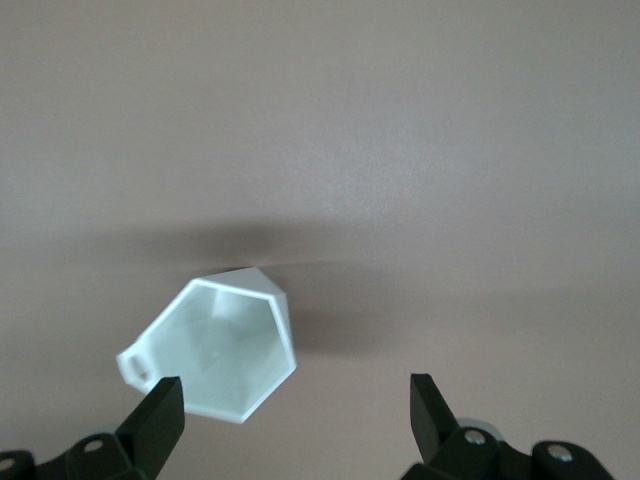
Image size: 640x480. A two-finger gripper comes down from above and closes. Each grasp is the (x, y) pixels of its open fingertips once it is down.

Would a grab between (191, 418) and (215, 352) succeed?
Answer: Yes

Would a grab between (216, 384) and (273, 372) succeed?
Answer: No

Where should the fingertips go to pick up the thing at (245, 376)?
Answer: [[179, 392], [310, 364]]

